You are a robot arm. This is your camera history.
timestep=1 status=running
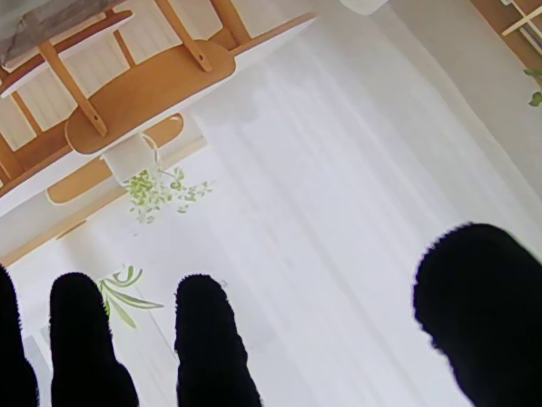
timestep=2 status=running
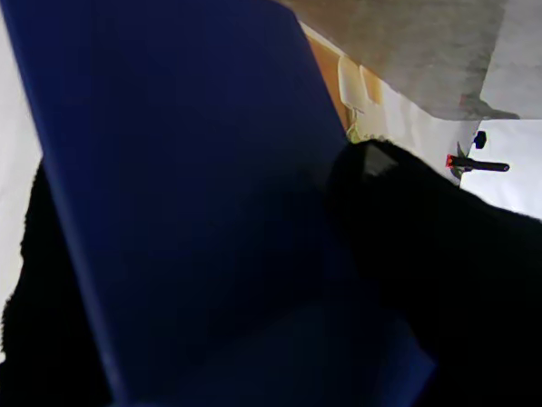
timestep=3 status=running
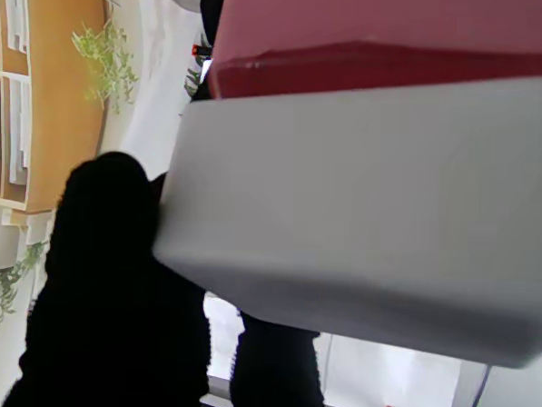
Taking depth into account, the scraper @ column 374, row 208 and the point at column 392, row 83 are 0.022m apart.
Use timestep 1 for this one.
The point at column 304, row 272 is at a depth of 0.461m.
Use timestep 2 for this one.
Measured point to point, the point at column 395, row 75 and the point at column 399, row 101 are 0.079m apart.
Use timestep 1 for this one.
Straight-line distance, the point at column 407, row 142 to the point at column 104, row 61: 0.293m.
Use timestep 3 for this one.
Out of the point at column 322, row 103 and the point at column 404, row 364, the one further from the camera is the point at column 404, row 364.
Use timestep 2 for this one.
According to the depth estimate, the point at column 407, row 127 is 0.872m from the camera.
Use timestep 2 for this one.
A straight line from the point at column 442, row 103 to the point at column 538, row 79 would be 0.169m long.
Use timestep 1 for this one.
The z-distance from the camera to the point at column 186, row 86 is 0.471m.
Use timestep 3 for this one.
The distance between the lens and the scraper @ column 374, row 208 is 0.071m.
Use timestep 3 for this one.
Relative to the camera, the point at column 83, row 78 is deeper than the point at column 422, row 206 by 0.493m.
